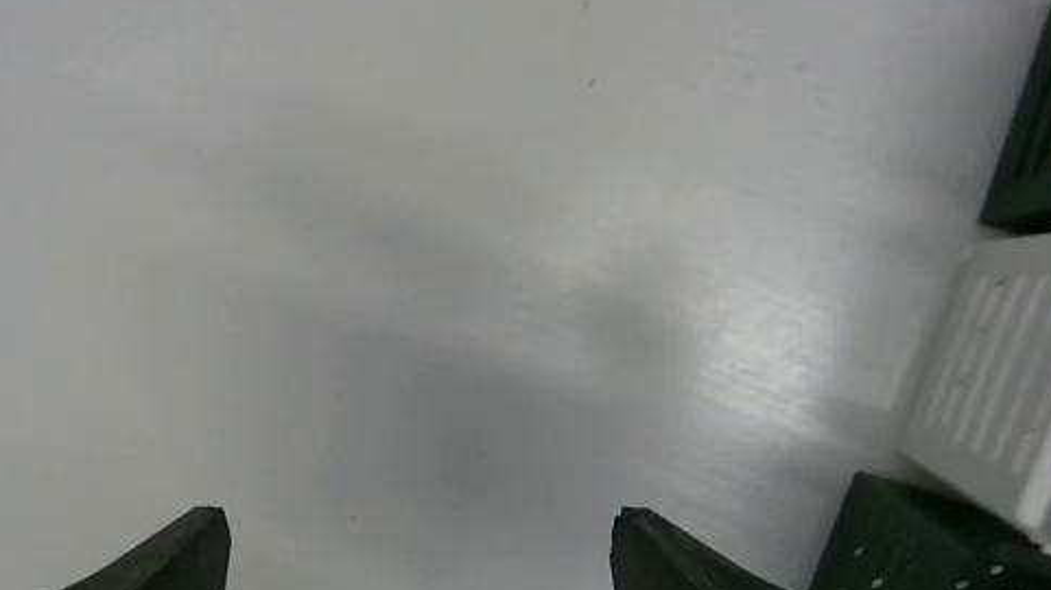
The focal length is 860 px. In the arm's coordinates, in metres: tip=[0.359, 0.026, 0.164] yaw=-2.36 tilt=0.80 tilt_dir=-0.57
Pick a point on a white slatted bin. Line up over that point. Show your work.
White slatted bin: at (1028, 394)
Spot straight below the gripper: (527, 423)
Gap right in the picture ~ 0.133 m
Gap up in the picture ~ 0.017 m
Picture right, in the arm's axes = (cos(yaw), sin(yaw)) = (cos(-2.36), sin(-2.36)) = (-0.710, -0.704)
Picture up, in the arm's axes = (-sin(yaw), cos(yaw)) = (0.704, -0.710)
Move = gap right * picture right + gap up * picture up = 0.133 * (-0.710, -0.704) + 0.017 * (0.704, -0.710) = (-0.082, -0.106) m
New position = tip + move = (0.359, 0.026) + (-0.082, -0.106) = (0.277, -0.080) m
Length of the move = sqrt((-0.082)**2 + (-0.106)**2) = 0.134 m
Lined up to begin with (within 0.02 m)? 0.134 >= 0.02, so no
